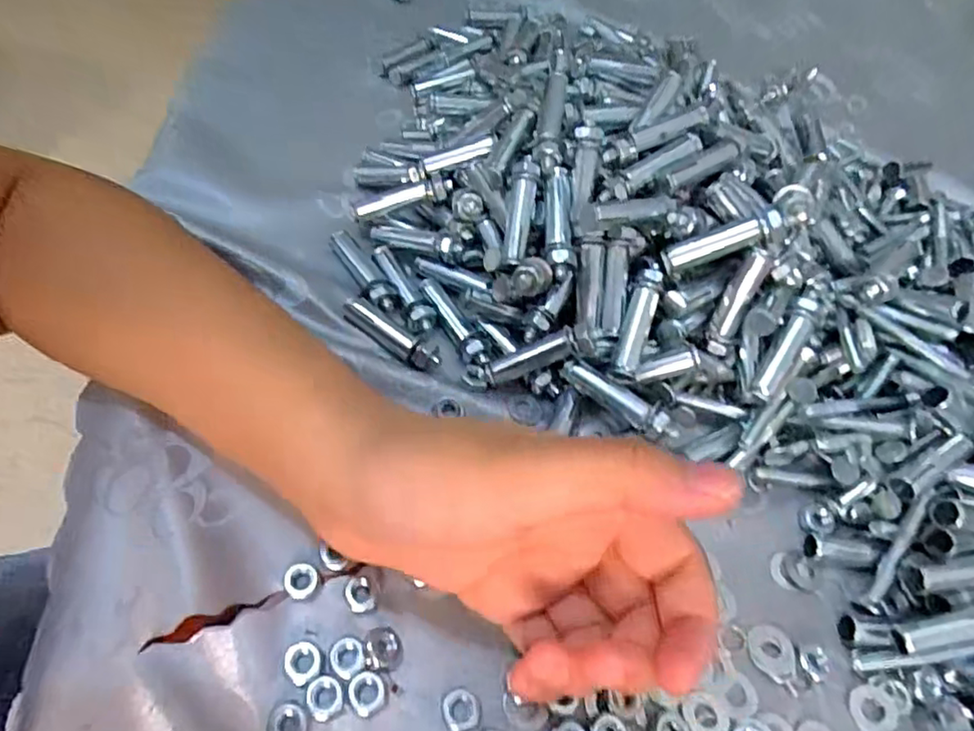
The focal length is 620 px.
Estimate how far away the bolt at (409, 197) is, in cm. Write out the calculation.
Opposite edges: (352, 213), (453, 184)
Actual size ≈ 5.6 cm
Size in the image = √((453 - 352)² + (213 - 184)²) = 105 px
Distance = focal length × actual size / size in the image = 620 × 5.6 / 105 = 33.1 cm
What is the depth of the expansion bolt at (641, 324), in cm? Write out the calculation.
Opposite edges: (656, 263), (621, 373)
Actual size ≈ 5.2 cm
Size in the image = √((656 - 621)² + (373 - 263)²) = 115 px
Distance = focal length × actual size / size in the image = 620 × 5.2 / 115 = 28.0 cm
